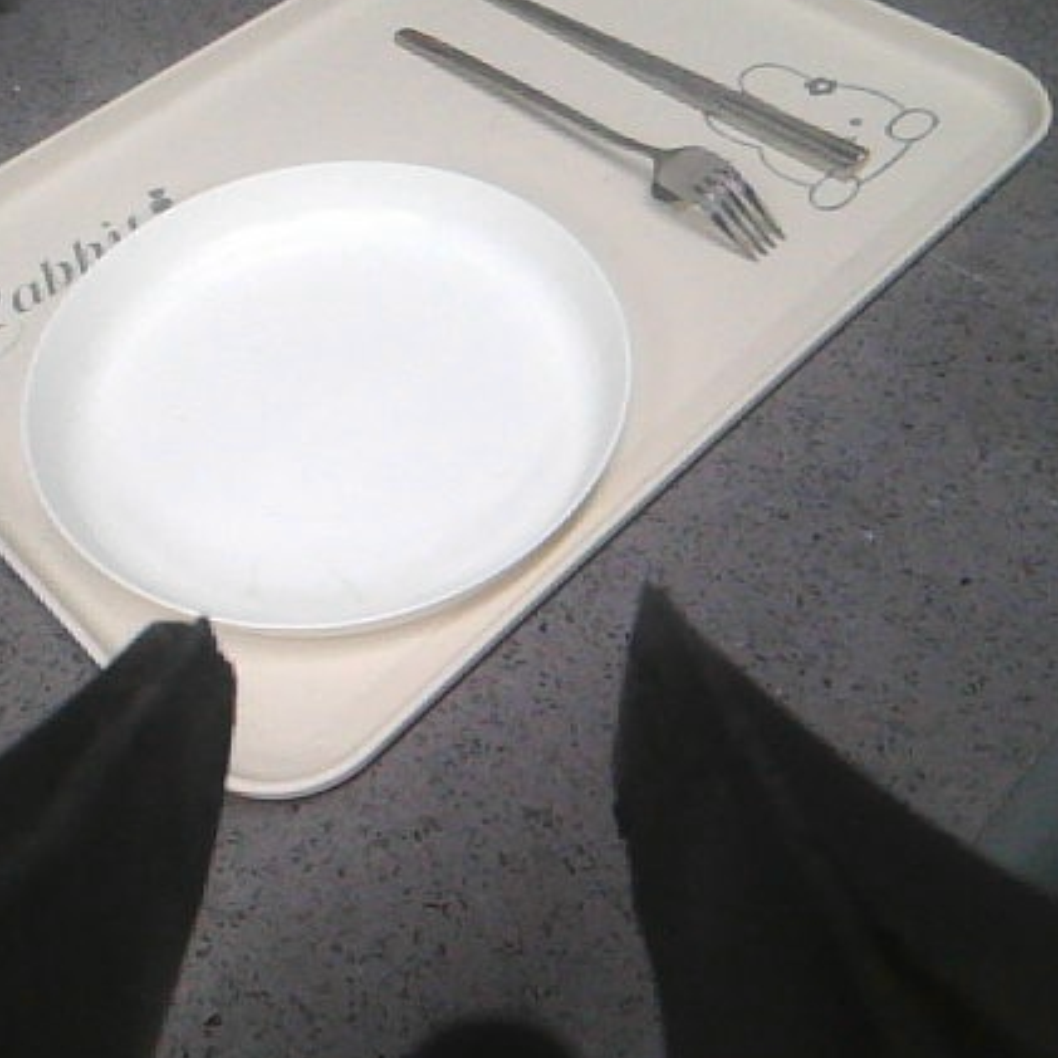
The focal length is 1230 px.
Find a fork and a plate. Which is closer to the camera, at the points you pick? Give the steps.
Fork: pixel (692, 179), depth ≈ 43.6 cm
Plate: pixel (330, 393), depth ≈ 38.8 cm
Depths: 38.8 < 43.6
Answer: plate
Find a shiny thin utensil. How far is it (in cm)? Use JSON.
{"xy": [777, 129], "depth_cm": 45.5}
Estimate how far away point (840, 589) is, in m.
0.339
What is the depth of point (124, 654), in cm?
11.0
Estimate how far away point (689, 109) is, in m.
0.468
